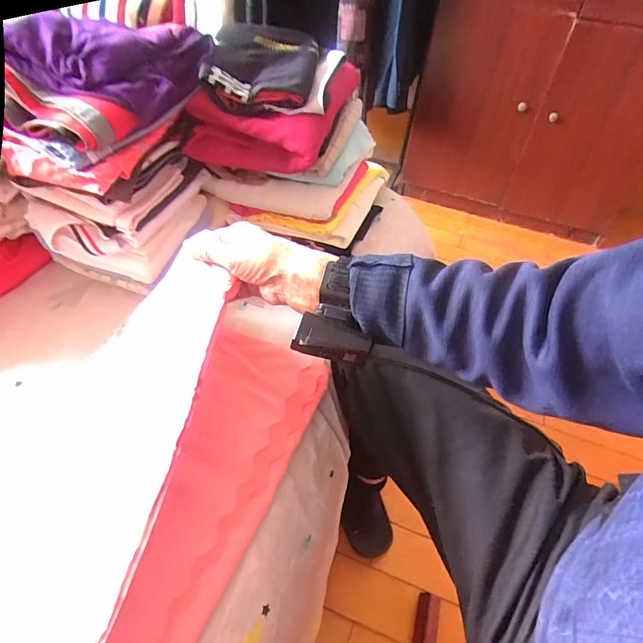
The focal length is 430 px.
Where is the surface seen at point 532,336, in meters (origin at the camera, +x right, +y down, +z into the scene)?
(0.157, 0.012, 0.320)

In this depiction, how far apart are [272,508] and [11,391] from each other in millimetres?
356

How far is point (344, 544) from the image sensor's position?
2.614 ft

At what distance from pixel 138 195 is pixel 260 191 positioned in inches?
8.30

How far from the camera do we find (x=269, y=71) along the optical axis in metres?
0.647

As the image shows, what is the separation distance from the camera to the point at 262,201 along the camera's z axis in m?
0.743

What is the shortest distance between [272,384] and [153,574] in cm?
23.6

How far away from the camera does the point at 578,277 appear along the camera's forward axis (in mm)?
294

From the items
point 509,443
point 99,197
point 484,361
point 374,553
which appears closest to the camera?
point 484,361

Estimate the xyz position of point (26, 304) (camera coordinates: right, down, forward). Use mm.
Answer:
(-433, -25, 630)

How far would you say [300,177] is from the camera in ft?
2.283

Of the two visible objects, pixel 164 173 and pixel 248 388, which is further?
pixel 164 173

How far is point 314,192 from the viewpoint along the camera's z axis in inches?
27.72

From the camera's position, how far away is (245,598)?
42.0 cm

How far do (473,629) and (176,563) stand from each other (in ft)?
0.956

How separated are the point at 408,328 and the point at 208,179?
512 mm

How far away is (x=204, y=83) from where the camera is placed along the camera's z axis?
1.928ft

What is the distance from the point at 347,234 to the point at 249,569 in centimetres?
53.1

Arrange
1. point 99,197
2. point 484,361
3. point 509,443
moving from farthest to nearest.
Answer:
point 99,197 → point 509,443 → point 484,361

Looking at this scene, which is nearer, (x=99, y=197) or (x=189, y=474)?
(x=189, y=474)

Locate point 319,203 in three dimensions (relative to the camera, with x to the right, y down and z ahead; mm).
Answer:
(-3, -194, 707)

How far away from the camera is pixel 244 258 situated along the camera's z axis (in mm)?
420

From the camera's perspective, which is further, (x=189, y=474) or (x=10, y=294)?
(x=10, y=294)
